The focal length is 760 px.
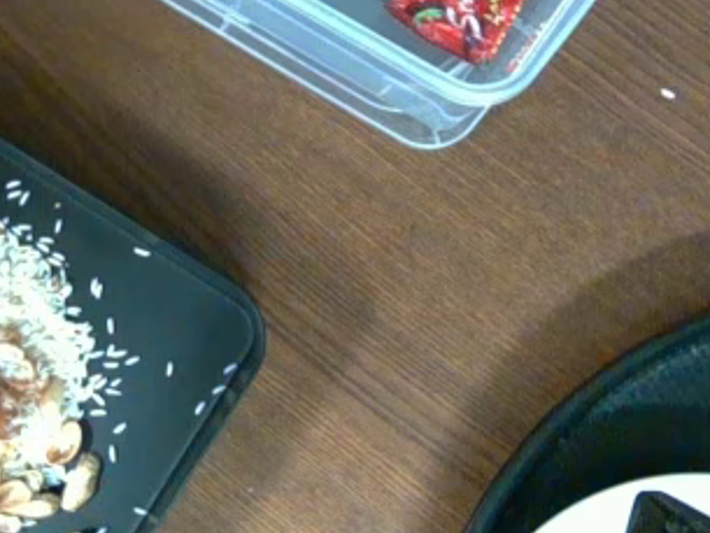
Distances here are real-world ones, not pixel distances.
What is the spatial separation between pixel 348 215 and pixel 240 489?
0.13m

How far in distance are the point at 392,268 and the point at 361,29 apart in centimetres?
10.3

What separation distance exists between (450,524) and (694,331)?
0.423 ft

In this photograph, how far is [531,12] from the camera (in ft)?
1.10

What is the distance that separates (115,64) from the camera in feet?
1.12

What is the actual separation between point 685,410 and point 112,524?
0.25m

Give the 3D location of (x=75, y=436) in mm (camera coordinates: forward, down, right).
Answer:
(324, 76, -125)

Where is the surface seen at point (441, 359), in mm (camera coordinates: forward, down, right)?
(335, 40, 36)

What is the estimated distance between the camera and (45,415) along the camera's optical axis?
1.054ft

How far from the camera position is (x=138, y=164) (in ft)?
1.11

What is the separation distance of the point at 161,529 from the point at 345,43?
0.23 meters

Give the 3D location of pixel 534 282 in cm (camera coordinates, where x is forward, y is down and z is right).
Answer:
(33.8, 0.7, 7.6)

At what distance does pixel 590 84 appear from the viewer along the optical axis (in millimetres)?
342

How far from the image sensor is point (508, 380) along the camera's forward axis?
0.34m

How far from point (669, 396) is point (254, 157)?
20.3 centimetres

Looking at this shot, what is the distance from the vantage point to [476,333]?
33.6 cm

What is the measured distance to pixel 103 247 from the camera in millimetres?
332

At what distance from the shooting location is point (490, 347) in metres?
0.34
